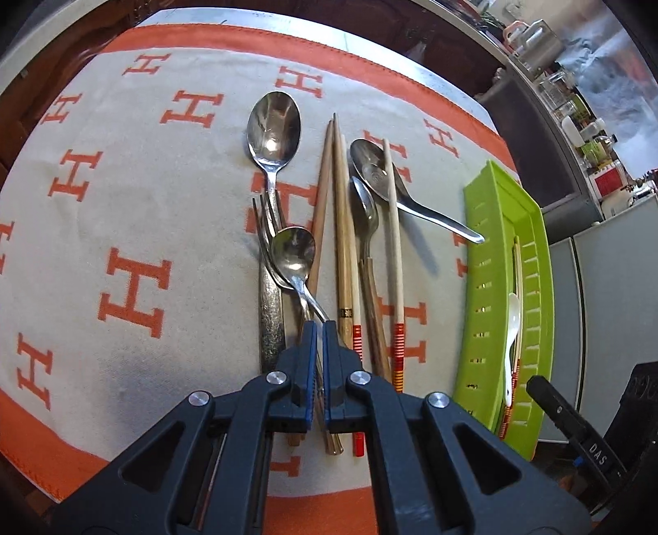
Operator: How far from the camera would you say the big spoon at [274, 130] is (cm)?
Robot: Roughly 15.8 centimetres.
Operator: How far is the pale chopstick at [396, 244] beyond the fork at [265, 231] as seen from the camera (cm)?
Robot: Roughly 2.4 centimetres.
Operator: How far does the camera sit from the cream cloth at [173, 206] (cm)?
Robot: Roughly 13.7 centimetres.
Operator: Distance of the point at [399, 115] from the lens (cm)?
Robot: Roughly 23.7 centimetres.
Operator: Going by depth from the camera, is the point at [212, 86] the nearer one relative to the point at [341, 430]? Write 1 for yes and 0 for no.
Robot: 0
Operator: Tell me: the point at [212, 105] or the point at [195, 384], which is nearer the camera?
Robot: The point at [195, 384].
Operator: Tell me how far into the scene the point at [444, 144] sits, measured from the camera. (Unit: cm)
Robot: Roughly 25.2 centimetres.
